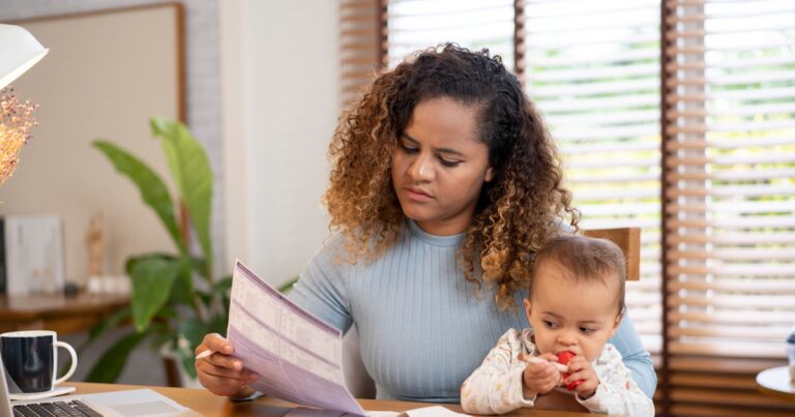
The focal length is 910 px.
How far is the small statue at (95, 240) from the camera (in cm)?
382.4
